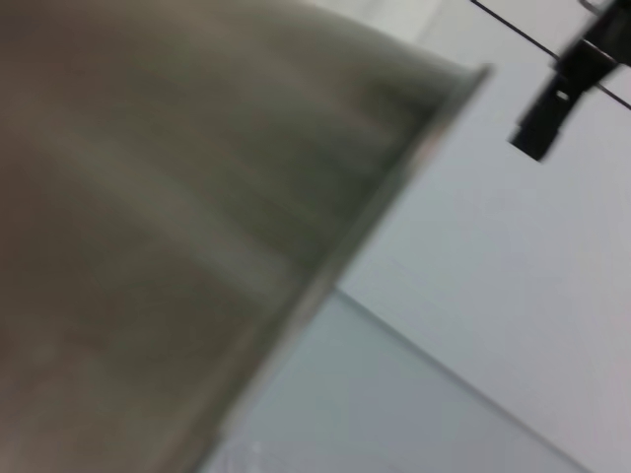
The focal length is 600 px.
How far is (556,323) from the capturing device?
0.76 metres

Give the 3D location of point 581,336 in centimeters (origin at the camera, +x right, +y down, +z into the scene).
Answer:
(32.5, 12.4, 75.7)

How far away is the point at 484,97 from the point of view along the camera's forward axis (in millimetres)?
706

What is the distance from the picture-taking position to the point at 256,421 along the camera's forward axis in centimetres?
53.7

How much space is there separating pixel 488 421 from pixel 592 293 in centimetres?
20.6

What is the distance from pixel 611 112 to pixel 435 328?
0.34 meters

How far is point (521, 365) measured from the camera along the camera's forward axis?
31.30 inches

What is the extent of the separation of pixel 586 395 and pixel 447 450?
0.24 meters

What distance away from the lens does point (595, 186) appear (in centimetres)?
69.7

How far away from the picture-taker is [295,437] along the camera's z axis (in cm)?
54.8

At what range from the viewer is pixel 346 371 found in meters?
0.68

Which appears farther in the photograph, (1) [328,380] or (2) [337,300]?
(2) [337,300]

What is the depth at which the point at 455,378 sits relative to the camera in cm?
81.4

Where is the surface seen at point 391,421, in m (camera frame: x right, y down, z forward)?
(0.075, 0.199, 0.650)

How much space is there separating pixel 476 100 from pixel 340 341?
32.7 cm

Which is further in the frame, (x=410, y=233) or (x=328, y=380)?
(x=410, y=233)
